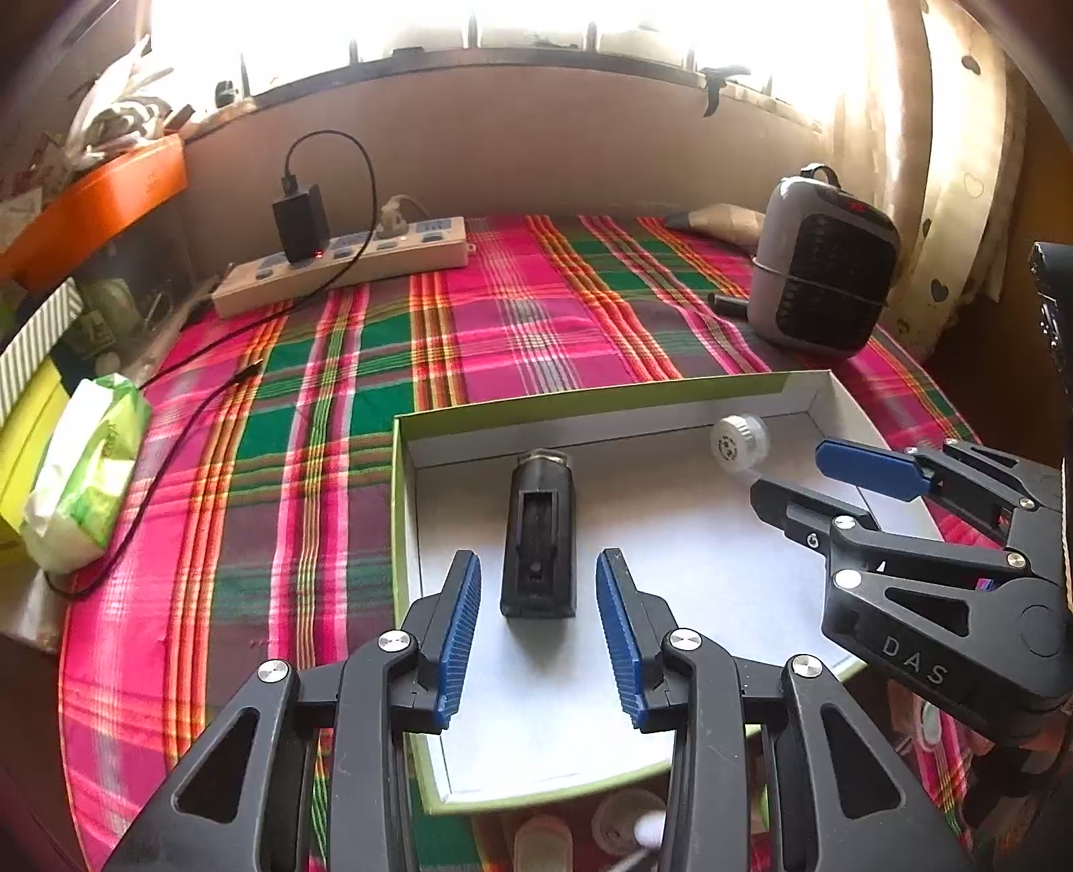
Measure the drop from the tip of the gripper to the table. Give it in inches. 1.3
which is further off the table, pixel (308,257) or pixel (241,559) pixel (308,257)
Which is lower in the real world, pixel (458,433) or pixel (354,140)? pixel (458,433)
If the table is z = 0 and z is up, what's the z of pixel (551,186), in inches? 1.2
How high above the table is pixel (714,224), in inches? 0.8
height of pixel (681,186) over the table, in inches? 1.7
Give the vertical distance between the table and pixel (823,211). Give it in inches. 4.6
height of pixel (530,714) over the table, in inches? 0.0
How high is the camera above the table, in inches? 6.1
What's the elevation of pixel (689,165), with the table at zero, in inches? 3.0
